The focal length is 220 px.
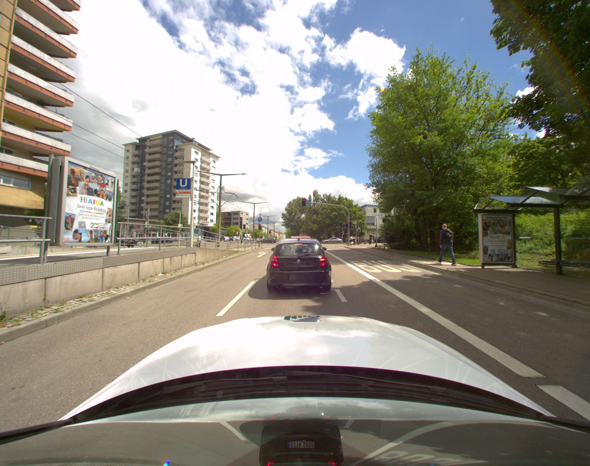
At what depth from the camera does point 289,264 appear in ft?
17.9

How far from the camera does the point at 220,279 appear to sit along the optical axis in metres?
7.48

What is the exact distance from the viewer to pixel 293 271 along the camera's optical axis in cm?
533

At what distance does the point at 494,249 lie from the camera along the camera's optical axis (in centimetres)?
898

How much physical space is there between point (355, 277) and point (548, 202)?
7.09 m

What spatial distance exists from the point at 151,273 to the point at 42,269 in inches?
126

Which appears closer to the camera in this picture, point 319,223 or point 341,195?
point 319,223

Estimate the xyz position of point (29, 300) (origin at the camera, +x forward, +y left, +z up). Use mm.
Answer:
(3978, 4857, -1214)

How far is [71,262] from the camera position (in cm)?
471

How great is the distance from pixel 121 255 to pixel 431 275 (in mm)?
9957

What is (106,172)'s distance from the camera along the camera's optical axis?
5597mm

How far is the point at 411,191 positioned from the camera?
14990 mm

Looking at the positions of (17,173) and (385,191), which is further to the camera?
(17,173)

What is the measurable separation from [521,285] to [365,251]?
12948mm

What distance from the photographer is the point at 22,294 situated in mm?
3893

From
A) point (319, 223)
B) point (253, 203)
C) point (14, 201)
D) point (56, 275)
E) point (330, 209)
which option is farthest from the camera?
point (319, 223)

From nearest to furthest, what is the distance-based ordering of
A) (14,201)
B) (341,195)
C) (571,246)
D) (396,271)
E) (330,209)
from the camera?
(396,271), (571,246), (14,201), (330,209), (341,195)

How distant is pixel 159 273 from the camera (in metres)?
7.64

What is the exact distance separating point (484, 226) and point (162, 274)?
12.5 metres

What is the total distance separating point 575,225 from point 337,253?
1323 cm

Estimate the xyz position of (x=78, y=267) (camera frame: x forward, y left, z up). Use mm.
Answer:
(4871, 4867, -786)

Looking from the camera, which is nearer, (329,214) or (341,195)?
(329,214)

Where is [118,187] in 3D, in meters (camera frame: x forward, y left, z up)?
(6.03, 4.93, 1.19)
